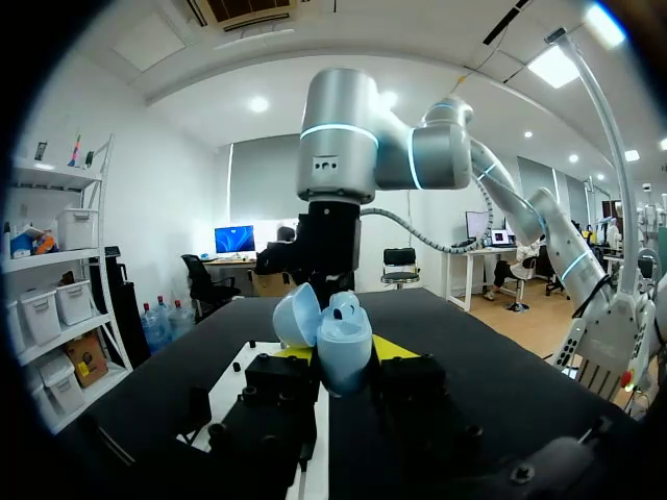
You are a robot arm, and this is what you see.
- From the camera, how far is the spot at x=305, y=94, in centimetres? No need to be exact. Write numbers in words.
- One hundred eighty-two centimetres.
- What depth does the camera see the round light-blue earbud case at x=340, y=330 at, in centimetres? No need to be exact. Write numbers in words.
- Eleven centimetres.
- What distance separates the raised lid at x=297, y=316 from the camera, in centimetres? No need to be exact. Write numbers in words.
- Eleven centimetres.
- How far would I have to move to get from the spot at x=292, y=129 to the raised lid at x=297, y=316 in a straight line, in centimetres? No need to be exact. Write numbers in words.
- Three hundred seven centimetres.
